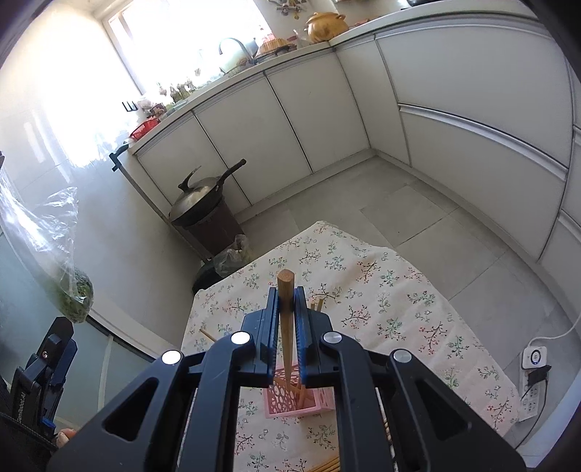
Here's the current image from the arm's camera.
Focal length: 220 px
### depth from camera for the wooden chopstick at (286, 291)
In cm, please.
12 cm.

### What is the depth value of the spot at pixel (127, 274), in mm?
643 mm.

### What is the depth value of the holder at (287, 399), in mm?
279 mm.

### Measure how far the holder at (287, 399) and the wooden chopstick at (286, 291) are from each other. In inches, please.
11 in.

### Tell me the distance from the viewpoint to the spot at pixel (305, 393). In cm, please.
28 cm.

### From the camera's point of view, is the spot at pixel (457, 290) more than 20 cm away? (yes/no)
Yes.

